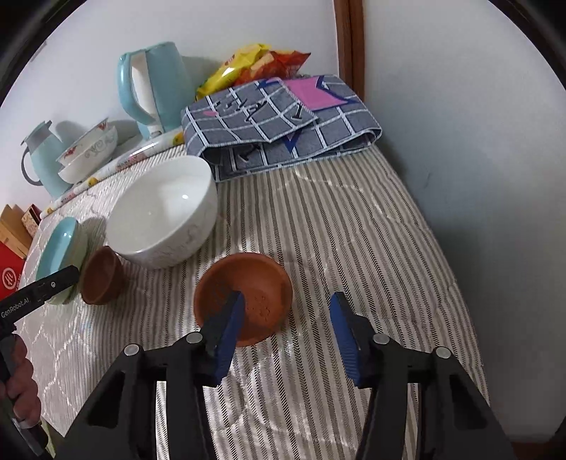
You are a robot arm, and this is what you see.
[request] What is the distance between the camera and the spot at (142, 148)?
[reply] 31.5 cm
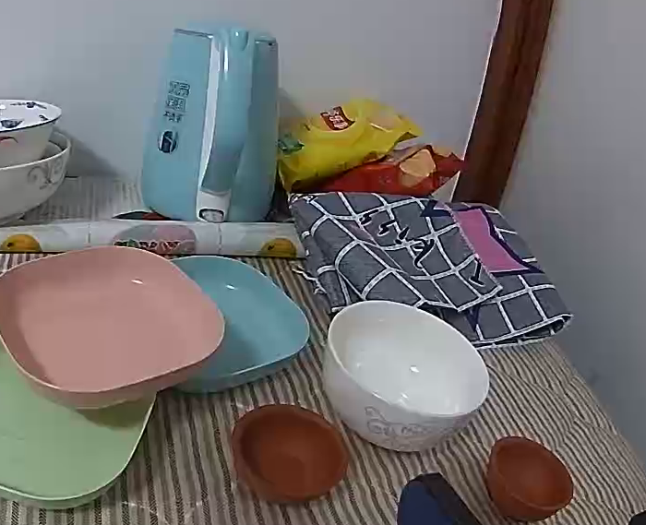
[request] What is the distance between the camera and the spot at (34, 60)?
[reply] 56.2 cm
